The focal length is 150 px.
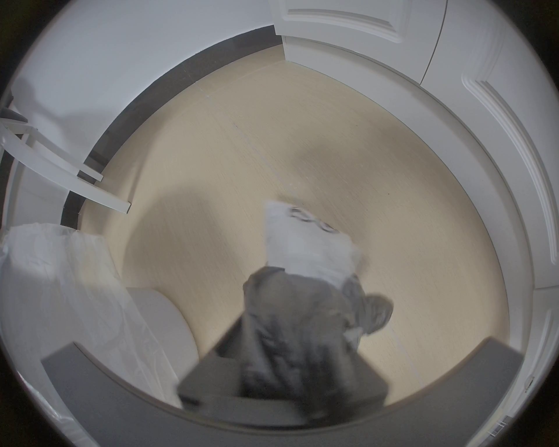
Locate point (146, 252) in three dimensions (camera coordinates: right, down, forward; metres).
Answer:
(-0.240, 0.052, 0.214)

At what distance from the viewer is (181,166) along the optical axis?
0.247 m

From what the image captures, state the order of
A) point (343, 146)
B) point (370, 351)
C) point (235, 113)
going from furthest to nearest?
point (235, 113), point (343, 146), point (370, 351)

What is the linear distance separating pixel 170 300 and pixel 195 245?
9.9cm

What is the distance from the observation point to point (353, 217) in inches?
6.93

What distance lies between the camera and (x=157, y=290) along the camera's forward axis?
0.192 meters

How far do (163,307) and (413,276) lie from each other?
336 millimetres

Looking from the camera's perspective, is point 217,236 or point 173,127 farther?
point 173,127

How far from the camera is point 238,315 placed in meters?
0.168

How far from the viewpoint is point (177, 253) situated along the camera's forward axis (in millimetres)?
202

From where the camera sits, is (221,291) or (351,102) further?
(351,102)

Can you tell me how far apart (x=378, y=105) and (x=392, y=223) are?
246 millimetres

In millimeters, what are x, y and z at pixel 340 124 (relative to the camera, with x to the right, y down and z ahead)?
(102, -165, 215)

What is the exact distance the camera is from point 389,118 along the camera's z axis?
0.676 feet

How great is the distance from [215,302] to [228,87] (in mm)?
483

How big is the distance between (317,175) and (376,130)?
5.63 inches

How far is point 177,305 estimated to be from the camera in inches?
7.16

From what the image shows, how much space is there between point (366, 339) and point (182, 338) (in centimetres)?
23.3

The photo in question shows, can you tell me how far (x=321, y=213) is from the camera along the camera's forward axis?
0.184 metres

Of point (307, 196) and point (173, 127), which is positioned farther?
point (173, 127)

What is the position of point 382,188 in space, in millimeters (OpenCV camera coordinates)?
(140, -48, 179)

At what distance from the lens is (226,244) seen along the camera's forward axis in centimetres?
19.3

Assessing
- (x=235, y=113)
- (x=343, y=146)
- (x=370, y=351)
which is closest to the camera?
(x=370, y=351)
